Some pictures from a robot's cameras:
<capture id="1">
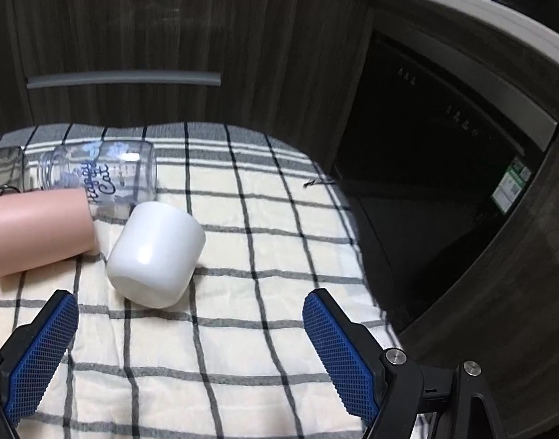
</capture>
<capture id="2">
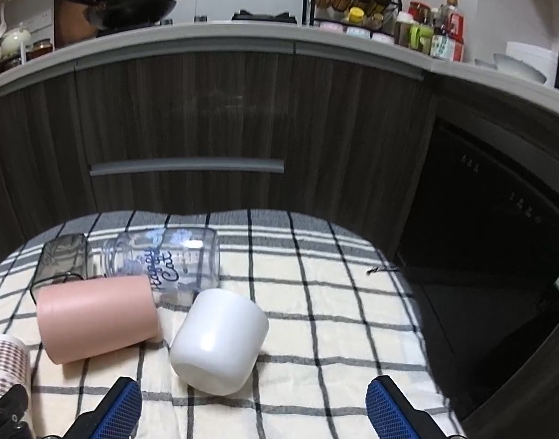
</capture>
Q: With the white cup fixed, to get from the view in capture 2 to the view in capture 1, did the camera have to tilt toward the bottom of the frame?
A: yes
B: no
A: A
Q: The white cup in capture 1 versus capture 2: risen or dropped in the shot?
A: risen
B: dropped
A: A
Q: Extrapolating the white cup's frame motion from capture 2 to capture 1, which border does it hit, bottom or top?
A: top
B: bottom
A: A
